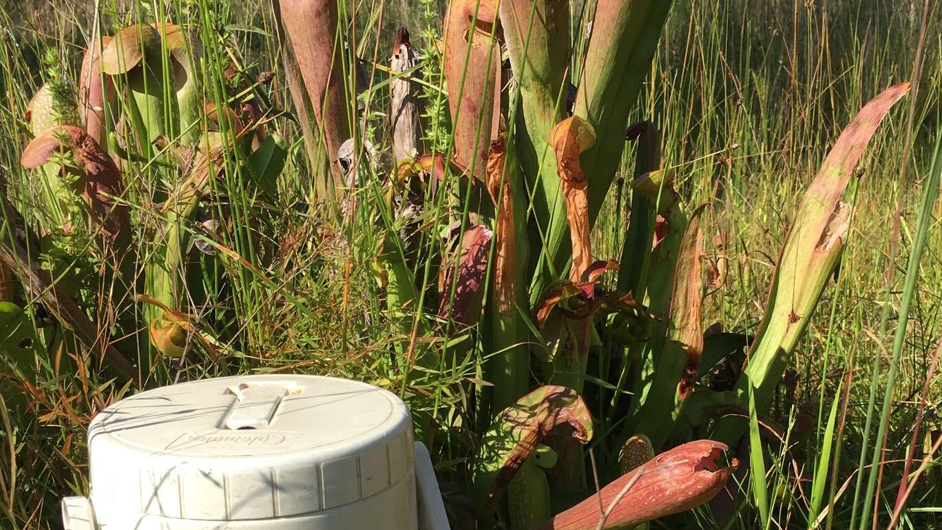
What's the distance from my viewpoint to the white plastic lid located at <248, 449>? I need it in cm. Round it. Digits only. 60
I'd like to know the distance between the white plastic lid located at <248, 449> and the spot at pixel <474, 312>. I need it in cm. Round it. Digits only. 21
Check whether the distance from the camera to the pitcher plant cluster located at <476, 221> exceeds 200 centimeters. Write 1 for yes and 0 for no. 0
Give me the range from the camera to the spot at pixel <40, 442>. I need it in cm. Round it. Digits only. 83
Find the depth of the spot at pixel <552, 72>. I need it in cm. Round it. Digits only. 80
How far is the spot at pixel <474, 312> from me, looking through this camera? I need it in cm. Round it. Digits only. 77
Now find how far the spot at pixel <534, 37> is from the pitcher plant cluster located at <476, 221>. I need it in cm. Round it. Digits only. 11
